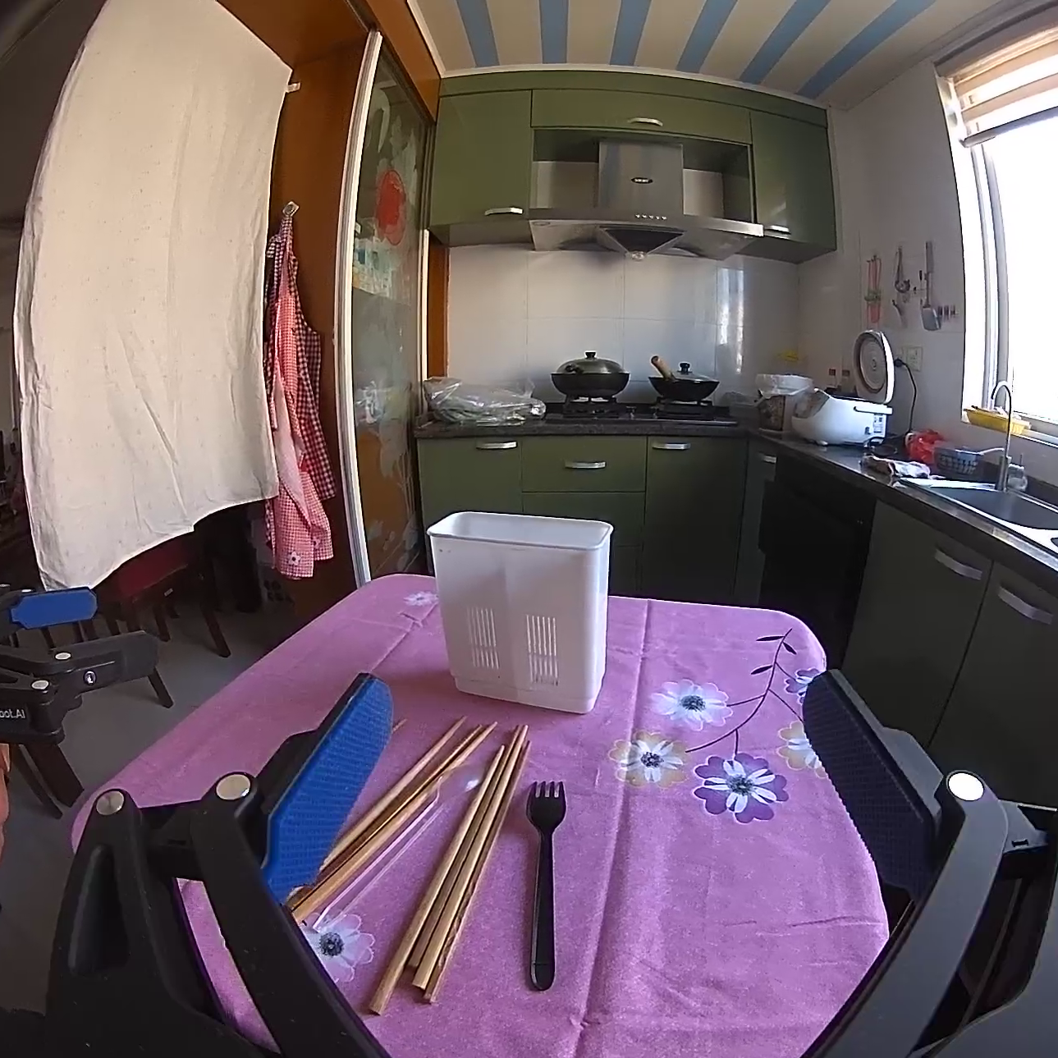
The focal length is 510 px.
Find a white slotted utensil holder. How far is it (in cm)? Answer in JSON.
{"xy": [526, 608], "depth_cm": 39.4}
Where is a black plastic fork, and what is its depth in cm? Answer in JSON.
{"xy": [544, 879], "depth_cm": 26.0}
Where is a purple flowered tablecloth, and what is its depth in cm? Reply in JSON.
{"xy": [678, 863], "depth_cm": 27.3}
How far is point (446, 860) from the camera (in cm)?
26.7
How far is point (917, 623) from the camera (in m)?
0.868
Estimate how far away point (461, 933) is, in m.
0.218
